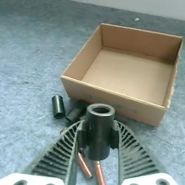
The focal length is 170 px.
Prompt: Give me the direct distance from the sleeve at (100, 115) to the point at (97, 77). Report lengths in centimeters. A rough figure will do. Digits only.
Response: 22

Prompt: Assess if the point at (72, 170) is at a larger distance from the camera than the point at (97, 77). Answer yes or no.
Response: no

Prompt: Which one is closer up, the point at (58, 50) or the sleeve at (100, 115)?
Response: sleeve at (100, 115)

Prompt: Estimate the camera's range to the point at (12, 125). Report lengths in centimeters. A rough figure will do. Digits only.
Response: 29

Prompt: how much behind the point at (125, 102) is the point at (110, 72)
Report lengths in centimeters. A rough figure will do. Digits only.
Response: 10

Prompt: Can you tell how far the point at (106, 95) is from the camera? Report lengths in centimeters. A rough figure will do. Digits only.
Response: 24

